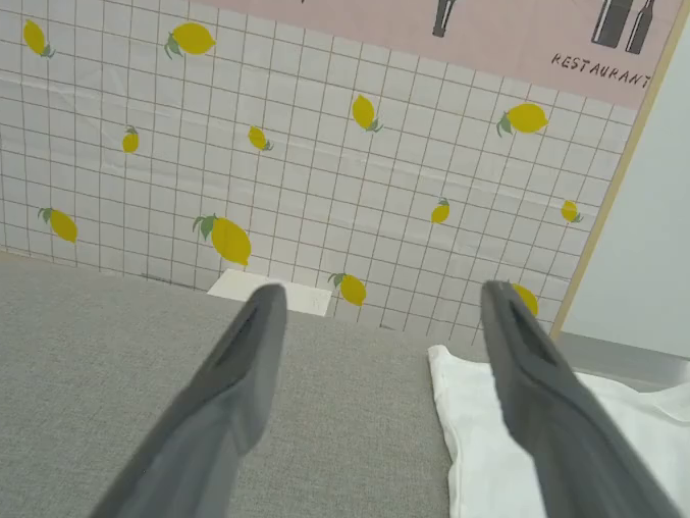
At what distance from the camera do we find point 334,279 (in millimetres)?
1042

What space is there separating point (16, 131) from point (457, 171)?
33.44 inches

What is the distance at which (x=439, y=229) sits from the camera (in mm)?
976

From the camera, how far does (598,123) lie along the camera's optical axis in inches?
34.33

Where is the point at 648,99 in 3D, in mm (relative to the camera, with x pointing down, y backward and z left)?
(-277, -845, -524)

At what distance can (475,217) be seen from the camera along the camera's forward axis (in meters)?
0.96

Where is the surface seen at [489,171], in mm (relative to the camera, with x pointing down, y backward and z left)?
(-162, -923, -266)

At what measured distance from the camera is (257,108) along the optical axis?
923 millimetres

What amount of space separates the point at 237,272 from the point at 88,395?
0.72 m

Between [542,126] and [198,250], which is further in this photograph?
[198,250]

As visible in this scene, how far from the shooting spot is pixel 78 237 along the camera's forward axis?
106.8 centimetres

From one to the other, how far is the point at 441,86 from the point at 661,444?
66.7cm

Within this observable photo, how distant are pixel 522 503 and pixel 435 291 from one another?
729 mm

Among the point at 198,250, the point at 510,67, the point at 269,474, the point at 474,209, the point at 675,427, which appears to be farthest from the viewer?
the point at 198,250

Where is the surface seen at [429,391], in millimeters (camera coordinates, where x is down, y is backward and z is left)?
(110, -415, -70)

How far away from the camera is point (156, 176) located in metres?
1.00

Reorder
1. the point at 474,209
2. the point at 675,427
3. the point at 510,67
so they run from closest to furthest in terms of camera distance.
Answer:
the point at 675,427 < the point at 510,67 < the point at 474,209

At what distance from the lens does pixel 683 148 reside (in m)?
1.04

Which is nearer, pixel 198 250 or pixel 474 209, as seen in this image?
pixel 474 209

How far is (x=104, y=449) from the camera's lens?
30.0 cm

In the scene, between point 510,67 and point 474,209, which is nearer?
point 510,67

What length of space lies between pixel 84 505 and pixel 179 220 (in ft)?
2.67

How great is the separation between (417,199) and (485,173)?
0.13 metres
